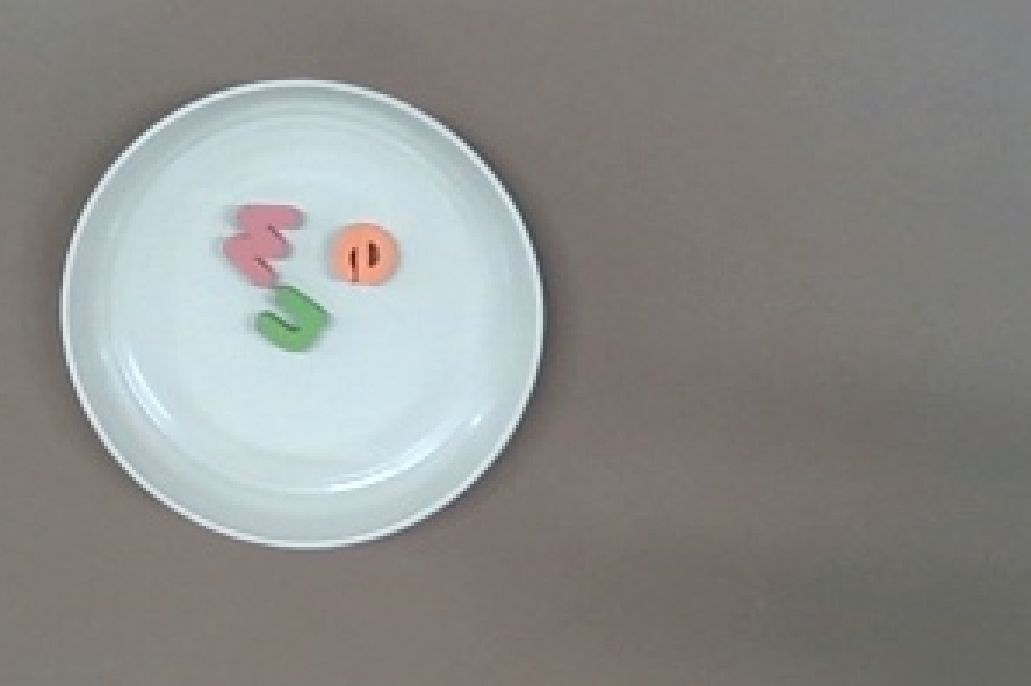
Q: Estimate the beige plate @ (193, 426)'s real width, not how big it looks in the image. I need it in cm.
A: Probably around 20.2cm.
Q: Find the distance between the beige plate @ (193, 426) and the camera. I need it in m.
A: Somewhere near 0.590m.
